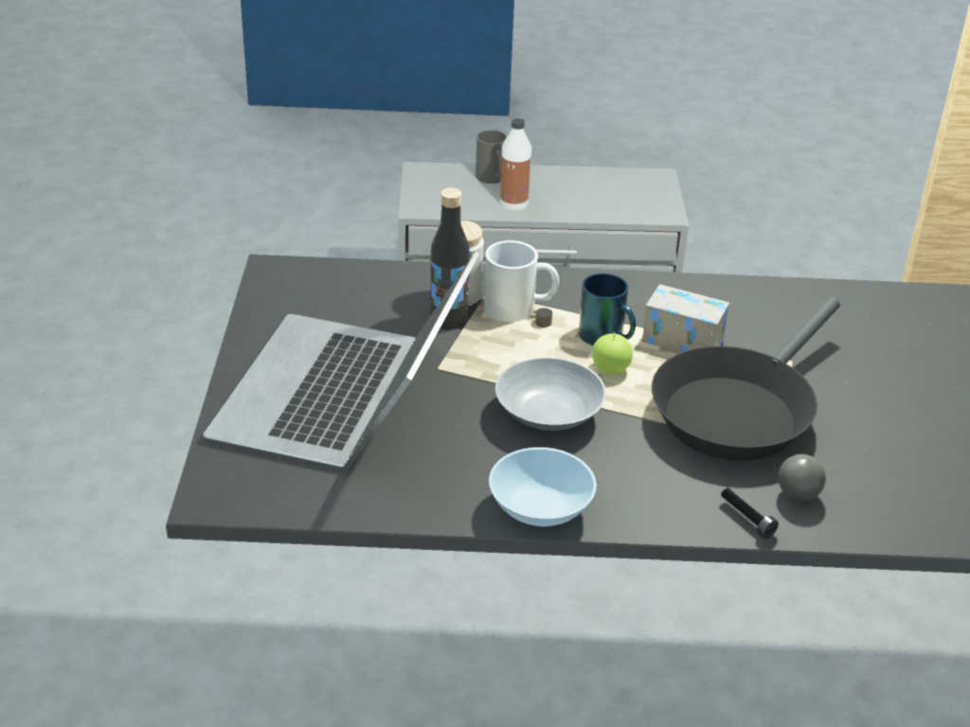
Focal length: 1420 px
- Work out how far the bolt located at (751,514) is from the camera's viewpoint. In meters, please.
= 1.89
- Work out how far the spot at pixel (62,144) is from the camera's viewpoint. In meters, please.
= 4.45
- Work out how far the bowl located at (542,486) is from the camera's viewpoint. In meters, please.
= 1.94
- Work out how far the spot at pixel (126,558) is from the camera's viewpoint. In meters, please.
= 2.99
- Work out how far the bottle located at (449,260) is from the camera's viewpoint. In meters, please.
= 2.17
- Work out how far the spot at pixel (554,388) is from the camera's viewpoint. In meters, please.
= 2.11
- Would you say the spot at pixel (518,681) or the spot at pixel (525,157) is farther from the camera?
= spot at pixel (525,157)
